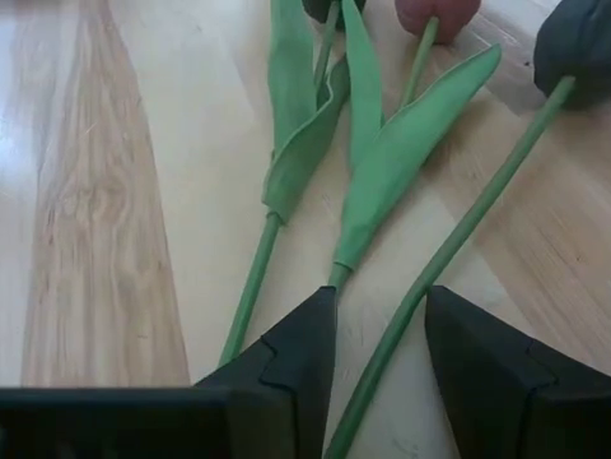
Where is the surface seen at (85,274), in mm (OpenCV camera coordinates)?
(-69, 14, 135)

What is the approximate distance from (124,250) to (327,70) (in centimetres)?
9.8

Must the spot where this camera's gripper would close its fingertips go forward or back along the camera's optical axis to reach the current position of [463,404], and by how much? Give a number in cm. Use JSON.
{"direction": "back", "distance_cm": 2.9}

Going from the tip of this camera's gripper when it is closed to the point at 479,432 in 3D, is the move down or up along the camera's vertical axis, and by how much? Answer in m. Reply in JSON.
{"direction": "down", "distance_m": 0.018}

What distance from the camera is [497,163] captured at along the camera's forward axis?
4.88 inches

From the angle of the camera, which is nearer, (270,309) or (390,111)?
(270,309)

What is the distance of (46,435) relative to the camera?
1.51 inches

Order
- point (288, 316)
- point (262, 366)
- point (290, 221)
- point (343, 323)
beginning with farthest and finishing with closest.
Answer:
point (290, 221)
point (343, 323)
point (288, 316)
point (262, 366)

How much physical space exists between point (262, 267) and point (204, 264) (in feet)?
0.071

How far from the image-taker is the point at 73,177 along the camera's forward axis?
0.160 m

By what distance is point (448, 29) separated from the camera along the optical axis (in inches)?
5.97

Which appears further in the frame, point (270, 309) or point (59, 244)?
point (59, 244)

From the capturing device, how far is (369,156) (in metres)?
0.123

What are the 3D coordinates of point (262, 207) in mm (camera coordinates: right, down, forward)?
(-14, -7, 139)

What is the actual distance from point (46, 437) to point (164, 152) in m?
0.134

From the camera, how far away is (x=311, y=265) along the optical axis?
122 mm

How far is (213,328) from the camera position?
11.7cm

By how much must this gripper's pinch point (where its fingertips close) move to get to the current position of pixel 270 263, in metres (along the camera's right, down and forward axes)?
(-0.031, -0.009, 0.018)

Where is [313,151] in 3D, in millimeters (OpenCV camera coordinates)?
(3, -26, 136)

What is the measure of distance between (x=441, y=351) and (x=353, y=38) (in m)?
0.109

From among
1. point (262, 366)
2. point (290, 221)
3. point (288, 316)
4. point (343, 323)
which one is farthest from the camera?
point (290, 221)

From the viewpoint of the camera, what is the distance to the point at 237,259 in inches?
5.07

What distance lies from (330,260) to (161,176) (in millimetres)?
73

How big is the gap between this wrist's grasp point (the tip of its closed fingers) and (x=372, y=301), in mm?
4

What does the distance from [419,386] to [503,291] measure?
3.2 cm

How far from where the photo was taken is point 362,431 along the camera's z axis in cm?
9.5

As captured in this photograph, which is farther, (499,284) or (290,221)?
(290,221)
